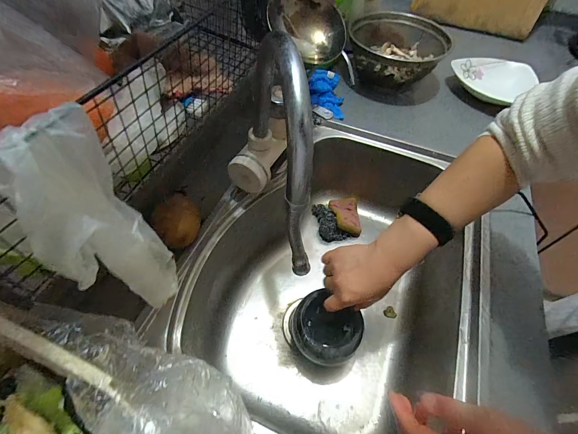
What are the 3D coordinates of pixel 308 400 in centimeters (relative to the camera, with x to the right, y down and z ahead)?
(3.4, 32.1, 52.3)

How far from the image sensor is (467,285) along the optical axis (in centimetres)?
44.7

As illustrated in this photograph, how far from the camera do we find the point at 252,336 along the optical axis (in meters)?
0.71

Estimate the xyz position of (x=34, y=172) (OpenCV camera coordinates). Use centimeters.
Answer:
(-11.7, -2.0, 13.7)

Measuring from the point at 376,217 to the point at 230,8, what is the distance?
524mm

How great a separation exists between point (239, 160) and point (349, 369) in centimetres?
41.4

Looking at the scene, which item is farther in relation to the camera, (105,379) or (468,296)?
(468,296)

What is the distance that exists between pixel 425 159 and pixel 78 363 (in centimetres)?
60.7

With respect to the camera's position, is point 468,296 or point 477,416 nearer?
point 477,416

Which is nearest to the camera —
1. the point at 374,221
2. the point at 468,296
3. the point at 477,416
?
the point at 477,416

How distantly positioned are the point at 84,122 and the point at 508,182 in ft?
1.26

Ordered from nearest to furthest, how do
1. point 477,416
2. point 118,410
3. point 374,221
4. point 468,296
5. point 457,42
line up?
point 118,410 → point 477,416 → point 468,296 → point 374,221 → point 457,42

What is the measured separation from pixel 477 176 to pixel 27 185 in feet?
1.24

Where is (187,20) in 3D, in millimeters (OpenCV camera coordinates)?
(-125, -242, 369)

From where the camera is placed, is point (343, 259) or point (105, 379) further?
point (343, 259)

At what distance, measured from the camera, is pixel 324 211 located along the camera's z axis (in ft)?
2.31

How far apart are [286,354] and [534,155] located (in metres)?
0.47

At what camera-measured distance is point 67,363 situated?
0.18 meters

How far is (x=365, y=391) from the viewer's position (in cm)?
51.8

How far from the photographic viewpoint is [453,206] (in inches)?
13.46

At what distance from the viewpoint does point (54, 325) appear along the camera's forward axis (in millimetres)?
195

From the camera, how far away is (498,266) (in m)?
0.45

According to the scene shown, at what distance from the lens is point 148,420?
161 millimetres
